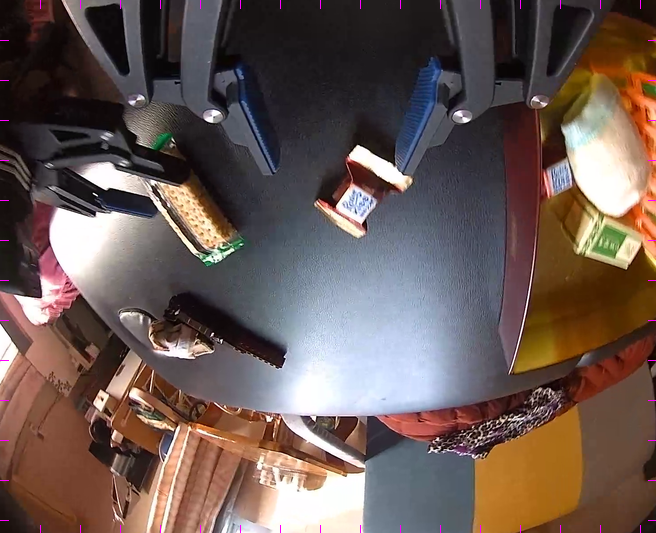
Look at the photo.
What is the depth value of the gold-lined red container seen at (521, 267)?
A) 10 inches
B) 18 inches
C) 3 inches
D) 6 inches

D

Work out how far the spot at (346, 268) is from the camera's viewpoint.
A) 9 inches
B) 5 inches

A

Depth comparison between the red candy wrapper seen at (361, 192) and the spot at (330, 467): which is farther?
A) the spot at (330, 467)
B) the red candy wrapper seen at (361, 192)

A

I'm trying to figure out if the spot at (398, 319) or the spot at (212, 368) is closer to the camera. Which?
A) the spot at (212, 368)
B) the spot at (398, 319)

B

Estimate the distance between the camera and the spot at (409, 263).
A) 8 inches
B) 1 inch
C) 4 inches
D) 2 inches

A

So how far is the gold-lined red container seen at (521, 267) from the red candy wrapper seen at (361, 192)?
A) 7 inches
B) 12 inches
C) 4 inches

C

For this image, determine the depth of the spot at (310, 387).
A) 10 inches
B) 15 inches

B

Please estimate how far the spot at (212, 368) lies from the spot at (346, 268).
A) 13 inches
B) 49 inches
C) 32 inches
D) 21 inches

A

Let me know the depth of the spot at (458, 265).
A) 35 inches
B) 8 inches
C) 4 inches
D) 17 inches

B

